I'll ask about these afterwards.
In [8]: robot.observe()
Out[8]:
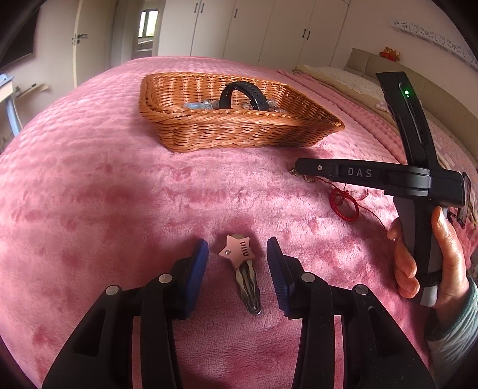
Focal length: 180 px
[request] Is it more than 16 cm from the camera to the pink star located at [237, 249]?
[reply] nope
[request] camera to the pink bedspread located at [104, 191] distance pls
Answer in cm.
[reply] 13.3 cm, roughly.
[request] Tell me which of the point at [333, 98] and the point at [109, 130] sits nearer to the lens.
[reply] The point at [109, 130] is nearer the lens.
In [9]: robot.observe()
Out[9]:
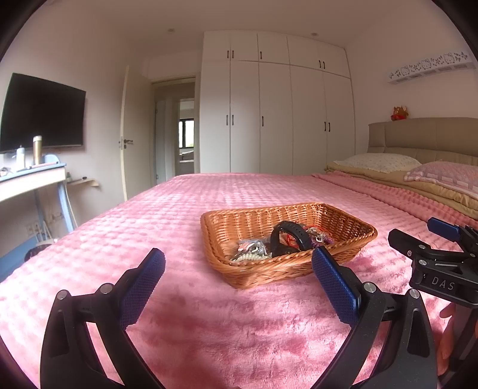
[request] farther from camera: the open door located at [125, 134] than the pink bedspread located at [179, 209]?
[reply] yep
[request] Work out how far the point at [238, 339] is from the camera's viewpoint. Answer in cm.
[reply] Estimated at 14.4 cm.
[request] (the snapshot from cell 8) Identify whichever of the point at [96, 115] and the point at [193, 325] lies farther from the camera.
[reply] The point at [96, 115] lies farther out.
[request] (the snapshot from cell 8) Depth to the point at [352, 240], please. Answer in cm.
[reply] Close to 15.8 cm.
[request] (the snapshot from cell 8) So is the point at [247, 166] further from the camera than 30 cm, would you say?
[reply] nope
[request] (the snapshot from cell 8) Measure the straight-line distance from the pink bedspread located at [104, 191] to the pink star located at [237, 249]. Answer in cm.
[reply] The distance is about 12.6 cm.
